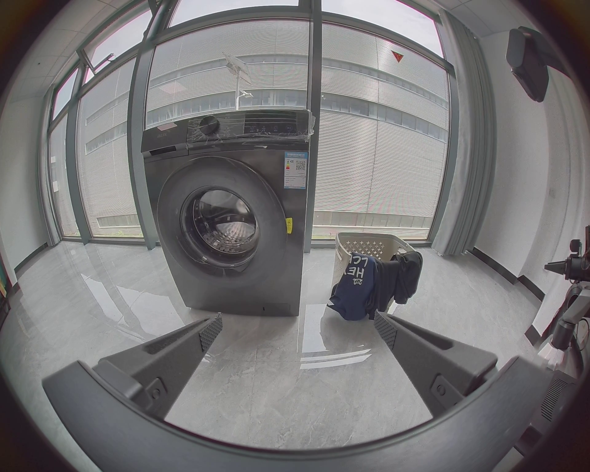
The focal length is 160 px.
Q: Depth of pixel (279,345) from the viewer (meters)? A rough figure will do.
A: 0.60
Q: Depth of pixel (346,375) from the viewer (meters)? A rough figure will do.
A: 0.47
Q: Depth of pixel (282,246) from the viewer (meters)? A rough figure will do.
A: 0.56
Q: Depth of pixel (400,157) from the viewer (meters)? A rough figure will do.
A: 1.18
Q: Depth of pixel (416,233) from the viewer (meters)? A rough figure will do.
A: 1.53
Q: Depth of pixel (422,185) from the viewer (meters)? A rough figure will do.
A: 1.30
